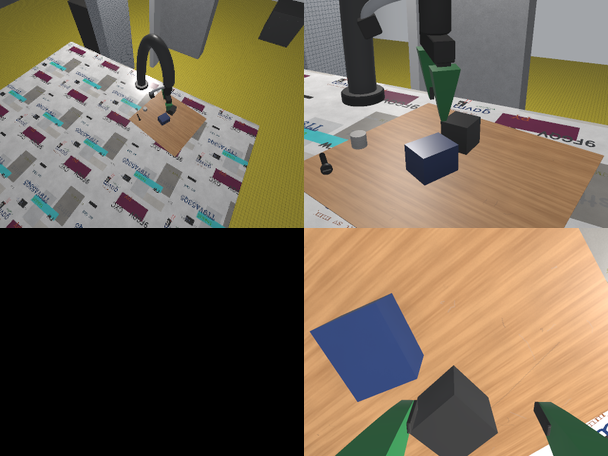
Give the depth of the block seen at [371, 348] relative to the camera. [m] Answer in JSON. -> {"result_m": 0.144}
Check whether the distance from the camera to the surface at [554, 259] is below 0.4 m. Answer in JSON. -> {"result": true}
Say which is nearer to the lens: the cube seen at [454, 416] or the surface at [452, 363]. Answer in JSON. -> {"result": "cube seen at [454, 416]"}
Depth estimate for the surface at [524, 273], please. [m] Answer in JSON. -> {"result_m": 0.169}
